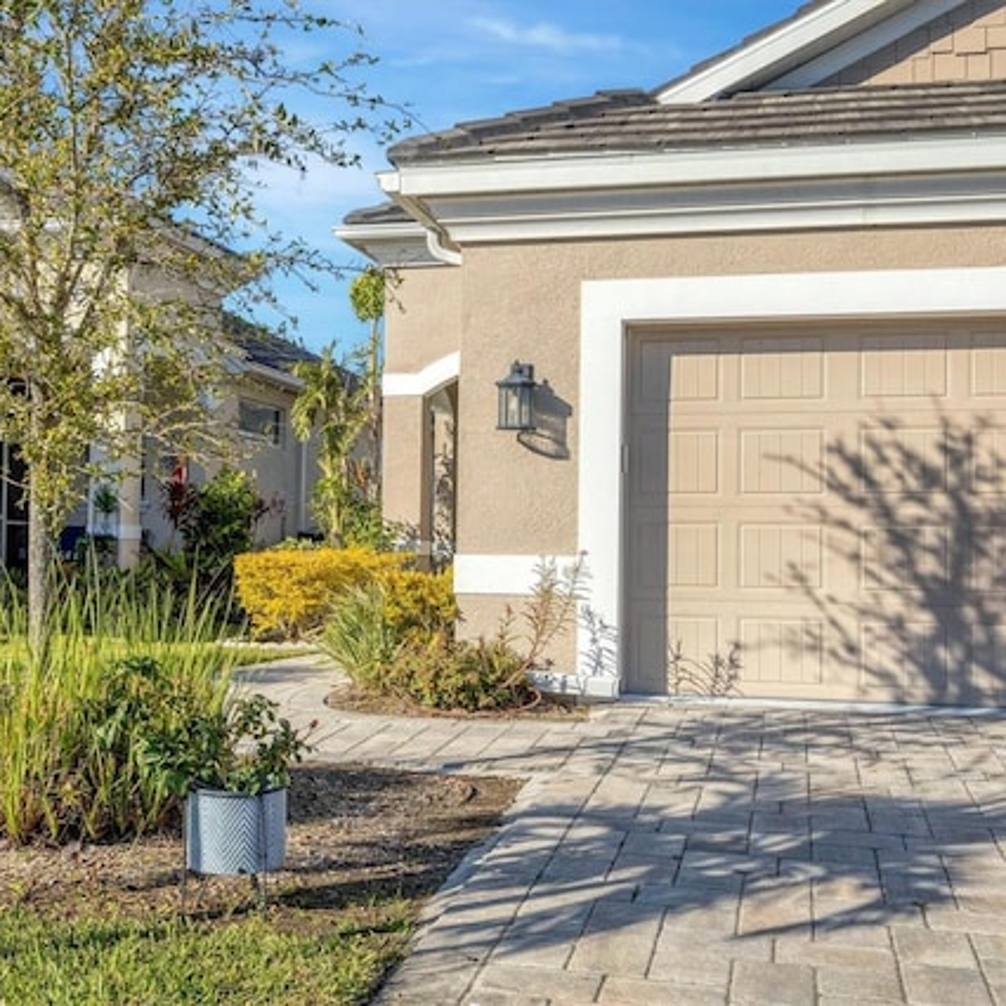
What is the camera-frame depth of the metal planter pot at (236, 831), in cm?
452.7
